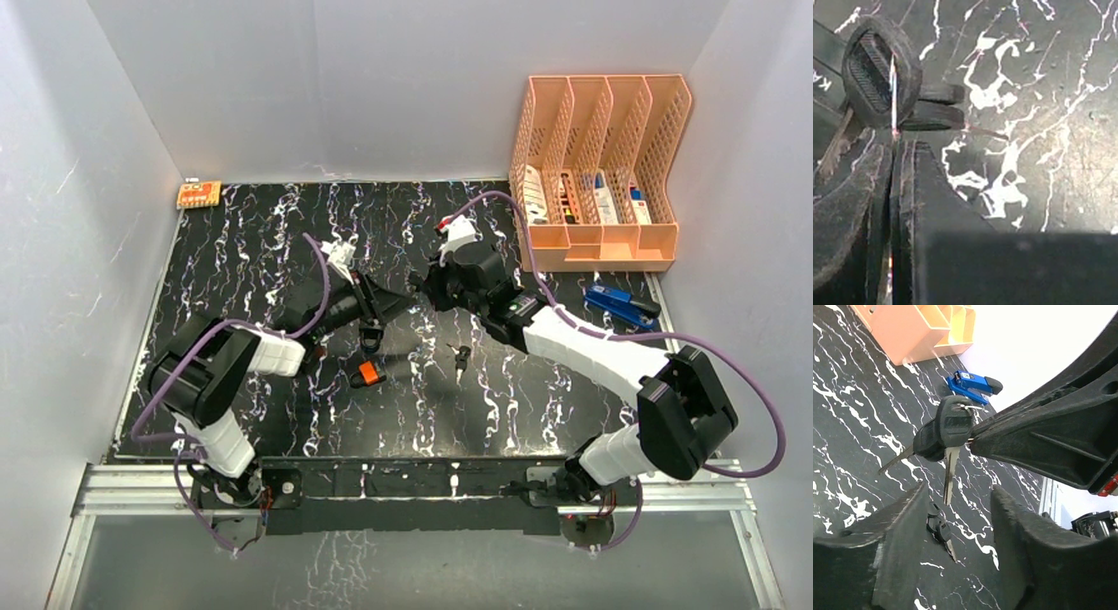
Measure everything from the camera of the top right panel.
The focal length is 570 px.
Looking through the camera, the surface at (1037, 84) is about 302 millimetres away.
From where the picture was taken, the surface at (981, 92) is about 306 millimetres away.
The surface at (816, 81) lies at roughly 293 millimetres from the camera.
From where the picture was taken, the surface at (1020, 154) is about 301 millimetres away.
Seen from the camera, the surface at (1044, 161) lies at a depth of 299 millimetres.
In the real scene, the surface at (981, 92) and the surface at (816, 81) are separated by 89 millimetres, point to point.
